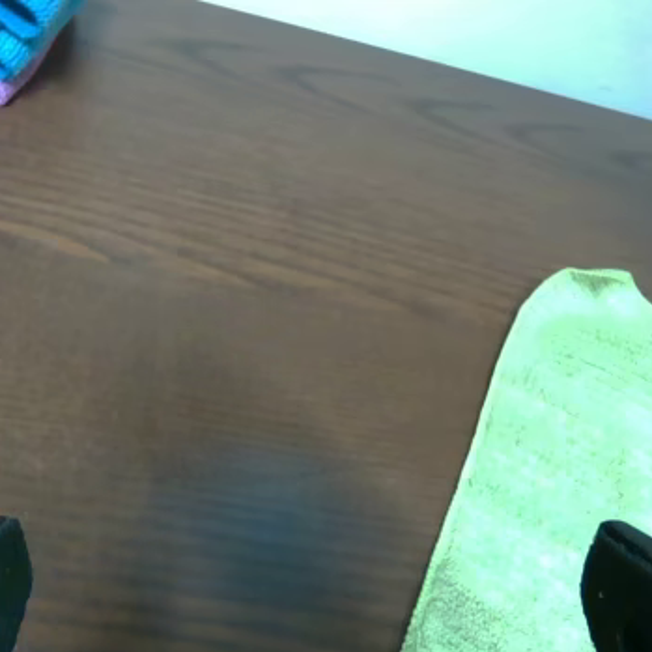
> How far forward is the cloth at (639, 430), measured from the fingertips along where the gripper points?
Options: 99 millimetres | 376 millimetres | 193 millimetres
193 millimetres
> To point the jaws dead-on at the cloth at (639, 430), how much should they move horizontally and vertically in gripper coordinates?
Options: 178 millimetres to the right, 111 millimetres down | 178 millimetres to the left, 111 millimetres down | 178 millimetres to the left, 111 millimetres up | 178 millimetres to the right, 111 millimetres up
178 millimetres to the right, 111 millimetres down
